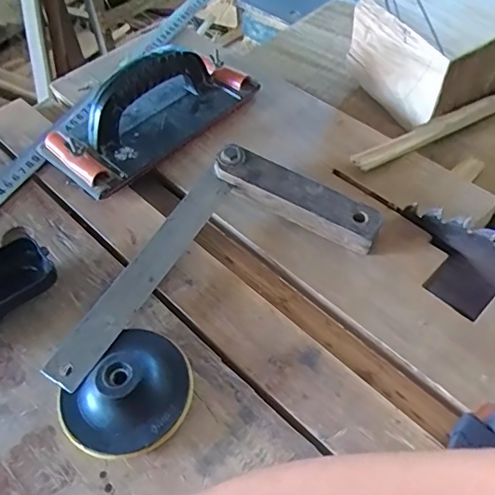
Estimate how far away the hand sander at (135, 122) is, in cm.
49.1
